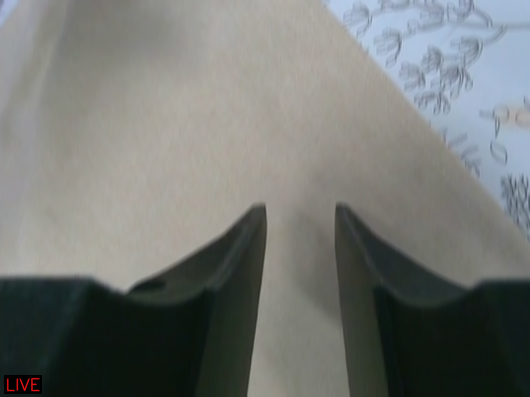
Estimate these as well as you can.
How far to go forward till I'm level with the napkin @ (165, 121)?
Approximately 0.092 m
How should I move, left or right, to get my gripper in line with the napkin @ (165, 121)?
Left
